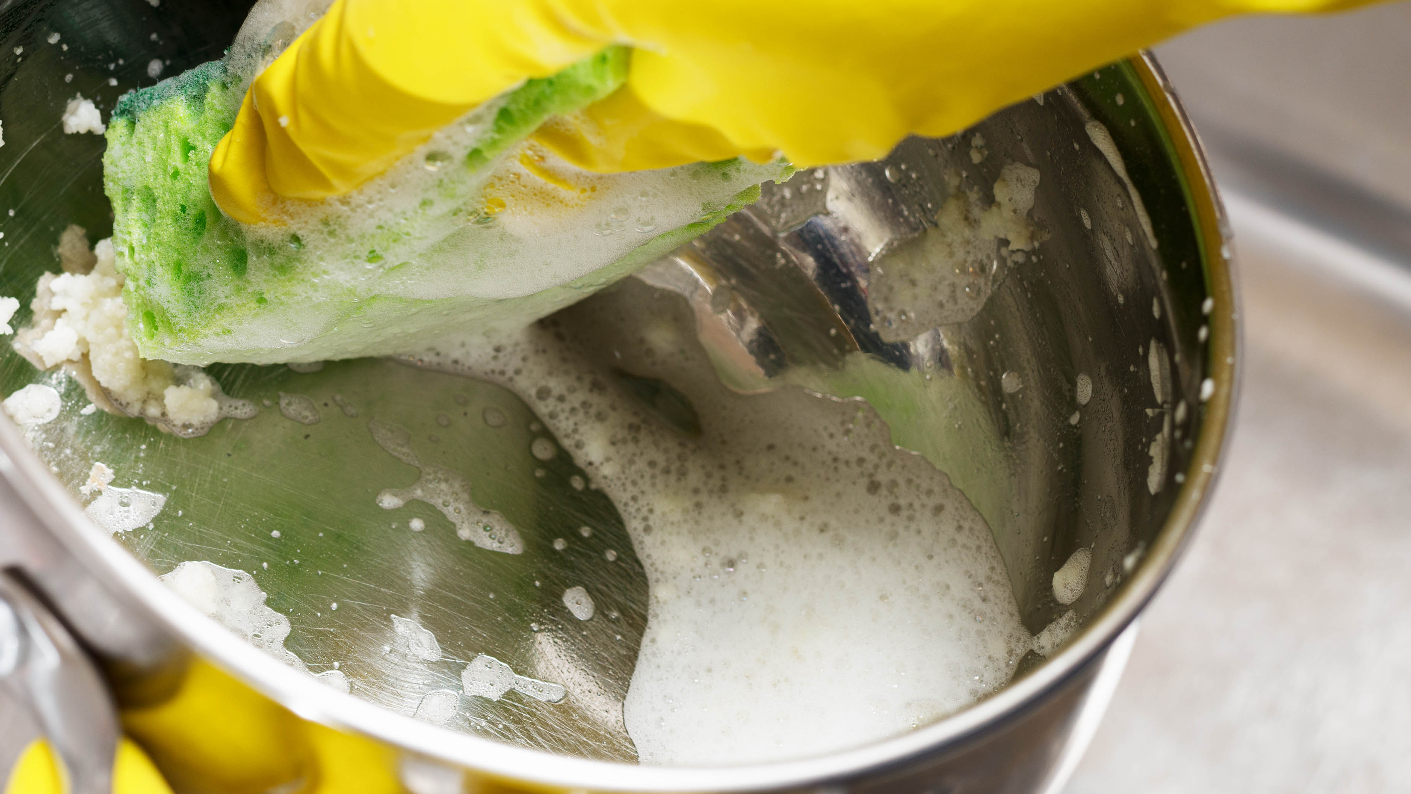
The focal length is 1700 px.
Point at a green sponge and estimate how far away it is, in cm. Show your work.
Pixel: (391, 225)
Endpoints: (116, 231), (782, 170)
Span in the image = √((782 − 116)² + (231 − 170)²) = 669 px
Actual span ≈ 10.8 cm
Distance = focal length × actual span ÷ span in the image = 1700 × 10.8 ÷ 669 = 27.4 cm
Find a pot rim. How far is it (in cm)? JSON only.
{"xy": [302, 683], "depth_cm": 19.9}
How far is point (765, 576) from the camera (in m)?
0.315
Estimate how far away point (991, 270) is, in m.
0.308
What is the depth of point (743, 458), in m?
0.336
